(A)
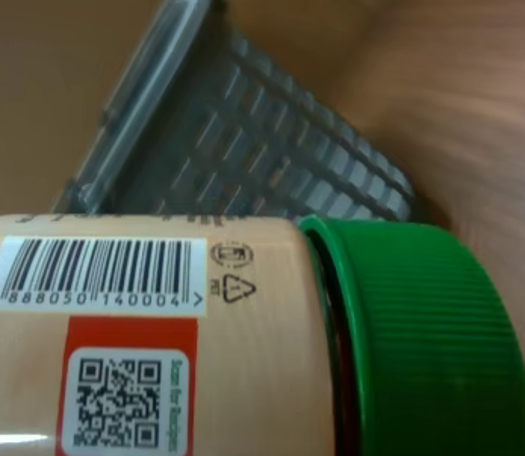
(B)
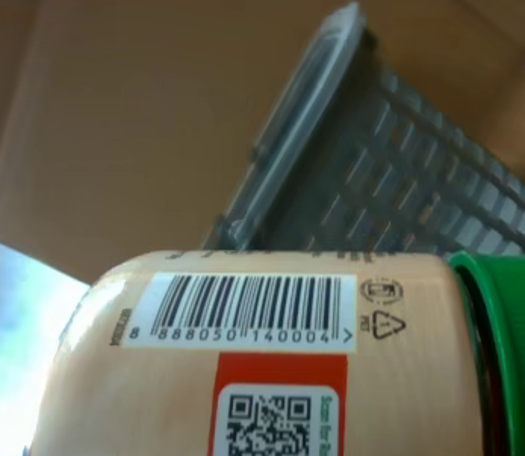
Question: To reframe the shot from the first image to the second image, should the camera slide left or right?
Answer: left

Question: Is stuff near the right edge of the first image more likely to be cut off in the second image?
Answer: yes

